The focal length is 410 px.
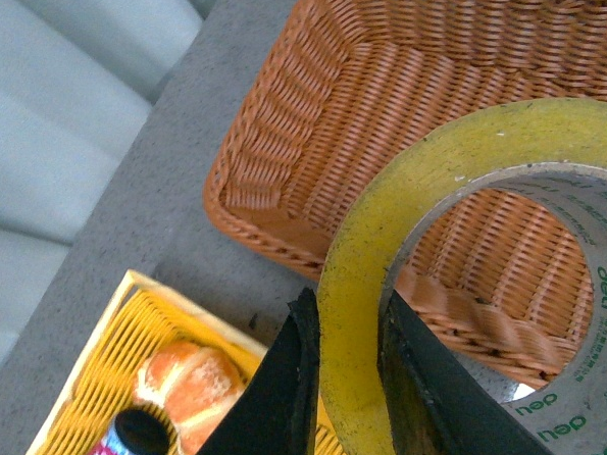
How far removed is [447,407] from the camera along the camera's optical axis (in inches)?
2.54

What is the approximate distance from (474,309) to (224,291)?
0.20 metres

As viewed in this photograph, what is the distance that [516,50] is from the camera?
0.959 feet

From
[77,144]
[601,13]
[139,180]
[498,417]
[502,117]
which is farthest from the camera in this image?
[139,180]

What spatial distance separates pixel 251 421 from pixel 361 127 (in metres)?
0.30

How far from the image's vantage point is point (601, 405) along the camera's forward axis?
0.383 ft

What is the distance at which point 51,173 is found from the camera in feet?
1.21

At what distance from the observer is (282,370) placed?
0.07m

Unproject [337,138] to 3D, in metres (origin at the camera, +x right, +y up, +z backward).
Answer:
(0.028, 0.075, -0.341)

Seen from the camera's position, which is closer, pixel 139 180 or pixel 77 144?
pixel 77 144

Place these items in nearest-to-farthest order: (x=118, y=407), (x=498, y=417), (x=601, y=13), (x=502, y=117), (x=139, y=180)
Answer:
(x=498, y=417)
(x=502, y=117)
(x=601, y=13)
(x=118, y=407)
(x=139, y=180)

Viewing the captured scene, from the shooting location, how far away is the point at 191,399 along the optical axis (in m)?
0.27

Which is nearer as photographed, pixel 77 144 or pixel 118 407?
pixel 118 407

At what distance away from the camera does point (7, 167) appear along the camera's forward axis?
0.33 meters

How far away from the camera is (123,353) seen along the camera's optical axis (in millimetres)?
312

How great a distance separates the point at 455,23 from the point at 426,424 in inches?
12.28

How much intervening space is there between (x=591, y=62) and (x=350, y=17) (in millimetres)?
183

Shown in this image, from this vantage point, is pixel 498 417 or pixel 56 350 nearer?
pixel 498 417

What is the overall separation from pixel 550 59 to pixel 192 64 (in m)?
0.34

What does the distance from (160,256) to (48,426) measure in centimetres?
15.4

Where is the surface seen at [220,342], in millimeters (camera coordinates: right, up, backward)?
(-57, -79, -279)

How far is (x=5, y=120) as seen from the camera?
0.32 metres

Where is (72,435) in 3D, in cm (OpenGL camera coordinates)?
(-17.5, -15.7, -30.6)
